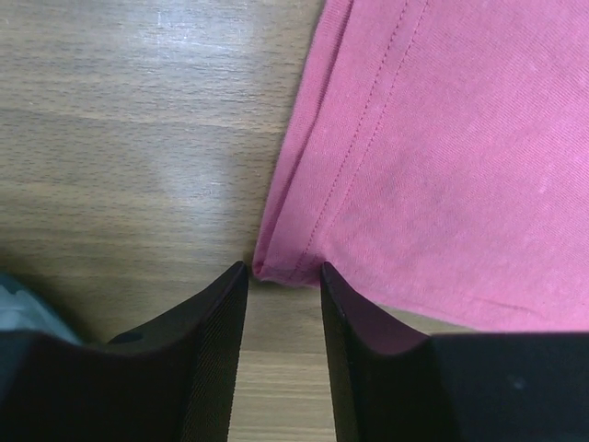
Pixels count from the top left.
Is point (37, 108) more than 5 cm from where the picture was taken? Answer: Yes.
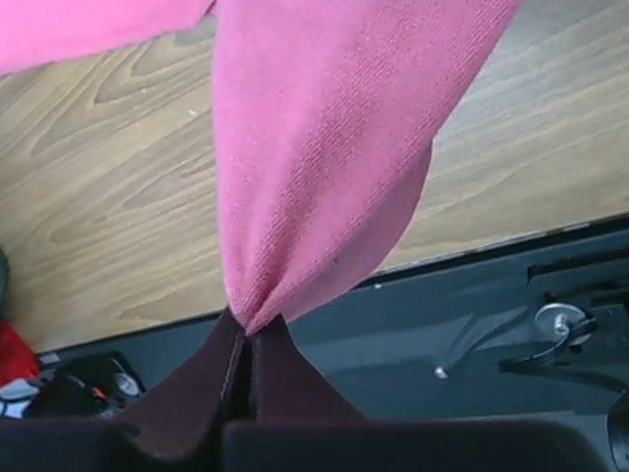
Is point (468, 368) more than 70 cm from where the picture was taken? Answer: No.
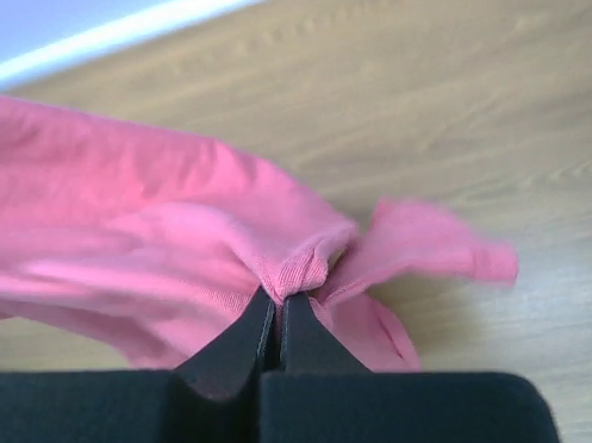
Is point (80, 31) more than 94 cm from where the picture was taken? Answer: No.
